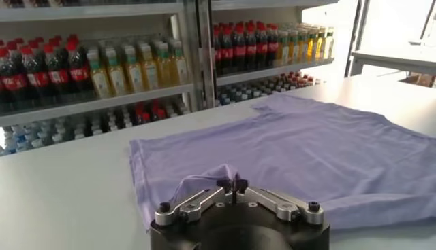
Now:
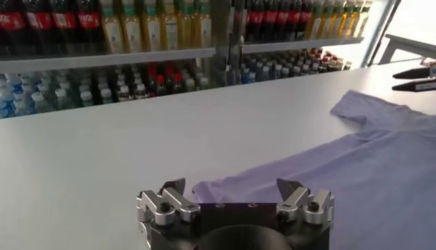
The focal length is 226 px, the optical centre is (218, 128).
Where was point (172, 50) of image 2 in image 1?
[154, 90]
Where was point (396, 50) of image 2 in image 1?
[364, 65]
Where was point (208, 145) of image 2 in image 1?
[156, 161]
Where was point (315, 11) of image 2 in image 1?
[282, 41]
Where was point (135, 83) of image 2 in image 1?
[124, 122]
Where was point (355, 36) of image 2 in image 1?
[325, 57]
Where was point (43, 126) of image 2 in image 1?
[25, 160]
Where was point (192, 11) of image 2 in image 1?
[168, 55]
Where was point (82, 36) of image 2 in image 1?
[74, 87]
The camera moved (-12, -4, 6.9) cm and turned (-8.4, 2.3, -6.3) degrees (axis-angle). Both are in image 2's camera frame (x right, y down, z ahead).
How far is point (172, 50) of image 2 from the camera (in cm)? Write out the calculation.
In image 1: (154, 90)
Lens distortion: small
Corrected for the turn = (154, 90) rotated by (8.4, -2.3, 6.3) degrees = (148, 46)
Disparity in x = 148 − 172 = -24 px
Pixels from centre = 148 − 218 = -70 px
Depth = (focal length × move right − pixels from centre × move ahead) ÷ disparity = (226 × (-12) − (-70) × 6.9) ÷ (-24) = (-2712 − (-483)) ÷ (-24) = -2229 ÷ (-24) = 92.9 cm
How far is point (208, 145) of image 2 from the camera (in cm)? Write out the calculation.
In image 1: (156, 161)
Lens distortion: small
Corrected for the turn = (156, 161) rotated by (8.4, -2.3, 6.3) degrees = (145, 120)
Disparity in x = 145 − 208 = -63 px
Pixels from centre = 145 − 218 = -73 px
Depth = (focal length × move right − pixels from centre × move ahead) ÷ disparity = (226 × (-12) − (-73) × 6.9) ÷ (-63) = (-2712 − (-503.7)) ÷ (-63) = -2208.3 ÷ (-63) = 35.1 cm
